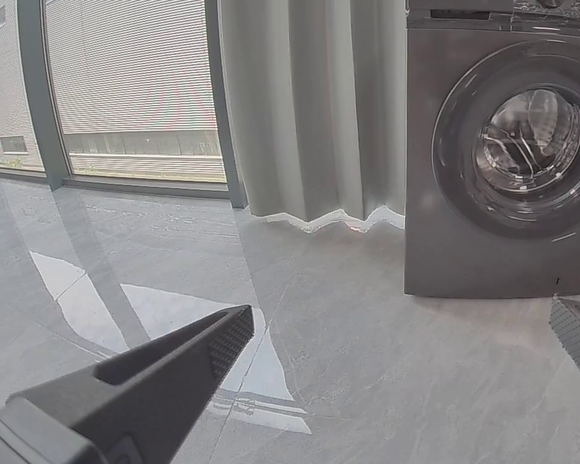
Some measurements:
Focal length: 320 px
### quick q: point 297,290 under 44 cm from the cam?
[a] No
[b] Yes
a

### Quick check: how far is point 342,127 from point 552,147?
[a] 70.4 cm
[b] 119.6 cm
a

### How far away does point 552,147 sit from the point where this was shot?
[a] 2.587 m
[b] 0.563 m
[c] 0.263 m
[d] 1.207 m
b

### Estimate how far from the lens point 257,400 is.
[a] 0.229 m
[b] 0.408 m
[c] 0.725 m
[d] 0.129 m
c

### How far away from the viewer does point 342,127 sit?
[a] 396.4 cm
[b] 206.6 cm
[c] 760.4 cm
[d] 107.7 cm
d

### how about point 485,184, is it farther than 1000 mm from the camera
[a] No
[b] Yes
a

